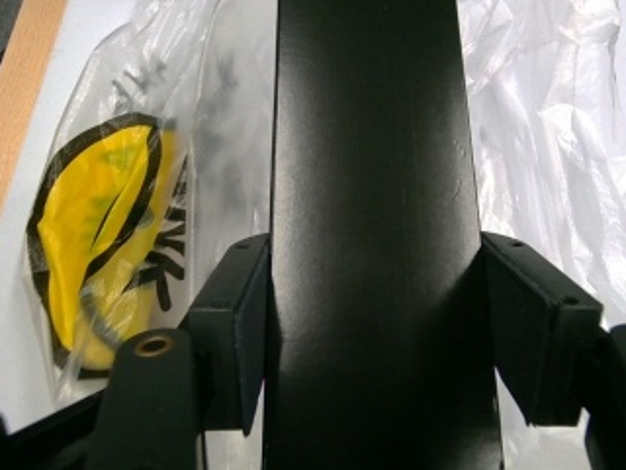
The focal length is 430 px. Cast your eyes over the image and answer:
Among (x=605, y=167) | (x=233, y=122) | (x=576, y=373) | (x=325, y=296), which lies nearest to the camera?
(x=576, y=373)

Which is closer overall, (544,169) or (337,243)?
(337,243)

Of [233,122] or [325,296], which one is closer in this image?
[325,296]

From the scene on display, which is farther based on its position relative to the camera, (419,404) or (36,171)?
(36,171)

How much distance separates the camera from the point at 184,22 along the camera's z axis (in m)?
0.213

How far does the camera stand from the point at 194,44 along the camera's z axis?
0.212 metres

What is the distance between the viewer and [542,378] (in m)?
0.067

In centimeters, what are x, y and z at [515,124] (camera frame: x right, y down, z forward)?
(11.4, -6.2, 23.1)

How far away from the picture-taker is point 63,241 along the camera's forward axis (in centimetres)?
17.0

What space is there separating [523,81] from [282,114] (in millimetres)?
195

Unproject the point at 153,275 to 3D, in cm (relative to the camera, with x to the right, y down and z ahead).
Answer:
(-6.5, 1.6, 17.8)

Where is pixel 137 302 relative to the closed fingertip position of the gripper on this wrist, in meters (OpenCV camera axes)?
(-0.085, 0.018, 0.062)

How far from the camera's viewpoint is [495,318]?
3.27 inches

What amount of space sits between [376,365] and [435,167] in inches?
1.79

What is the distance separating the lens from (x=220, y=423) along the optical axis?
7.3 cm

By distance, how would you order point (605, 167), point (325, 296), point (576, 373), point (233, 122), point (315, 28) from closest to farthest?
point (576, 373) → point (325, 296) → point (315, 28) → point (233, 122) → point (605, 167)

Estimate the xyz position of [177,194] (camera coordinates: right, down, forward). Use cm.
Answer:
(-6.0, -1.8, 19.4)

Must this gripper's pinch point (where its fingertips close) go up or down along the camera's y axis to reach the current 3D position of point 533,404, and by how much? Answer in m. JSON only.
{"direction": "down", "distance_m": 0.020}

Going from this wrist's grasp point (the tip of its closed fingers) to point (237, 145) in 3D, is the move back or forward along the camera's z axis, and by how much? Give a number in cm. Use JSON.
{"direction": "forward", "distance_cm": 8.1}

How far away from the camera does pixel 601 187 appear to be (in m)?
0.209

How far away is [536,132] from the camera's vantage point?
0.225 metres

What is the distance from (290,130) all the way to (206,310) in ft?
0.158

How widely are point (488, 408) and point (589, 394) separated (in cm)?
2.0

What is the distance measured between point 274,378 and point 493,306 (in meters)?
0.046

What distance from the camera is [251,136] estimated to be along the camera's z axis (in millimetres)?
198

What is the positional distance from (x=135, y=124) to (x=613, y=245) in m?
0.232

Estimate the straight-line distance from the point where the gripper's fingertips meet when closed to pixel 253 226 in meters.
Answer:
0.099
